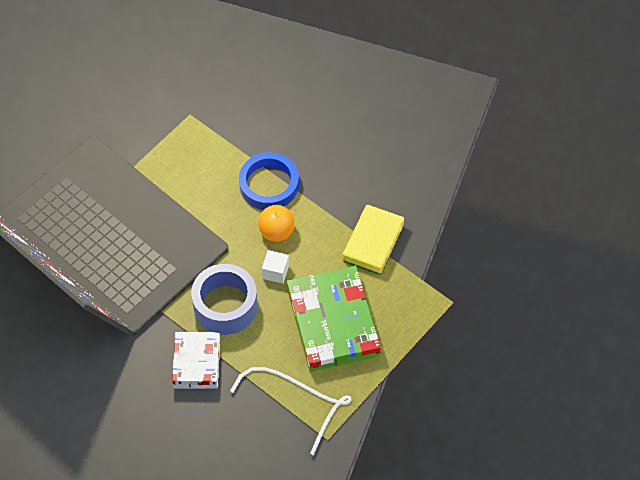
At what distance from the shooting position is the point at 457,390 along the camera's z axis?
11.187 ft

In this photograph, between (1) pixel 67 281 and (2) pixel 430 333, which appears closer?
(1) pixel 67 281

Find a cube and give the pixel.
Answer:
(275, 267)

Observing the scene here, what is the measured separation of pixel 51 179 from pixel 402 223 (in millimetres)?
595

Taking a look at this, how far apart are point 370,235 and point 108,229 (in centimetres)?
43.2

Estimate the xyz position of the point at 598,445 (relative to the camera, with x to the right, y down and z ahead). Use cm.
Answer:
(56.4, 41.6, 334.4)

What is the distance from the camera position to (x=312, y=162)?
9.206ft

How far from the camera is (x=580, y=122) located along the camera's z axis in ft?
12.31

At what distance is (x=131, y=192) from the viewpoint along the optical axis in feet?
9.06

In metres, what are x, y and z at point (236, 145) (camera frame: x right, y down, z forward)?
(-0.143, -0.162, 2.825)

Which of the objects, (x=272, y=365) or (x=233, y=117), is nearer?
(x=272, y=365)

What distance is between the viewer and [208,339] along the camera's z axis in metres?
2.60

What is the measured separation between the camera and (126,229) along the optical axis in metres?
2.72

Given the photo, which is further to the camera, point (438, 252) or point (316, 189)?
point (438, 252)

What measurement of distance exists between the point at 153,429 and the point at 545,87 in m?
1.61

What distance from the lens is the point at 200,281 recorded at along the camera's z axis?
8.630ft

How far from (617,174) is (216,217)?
1.25 m

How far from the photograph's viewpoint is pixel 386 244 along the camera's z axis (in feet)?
8.82
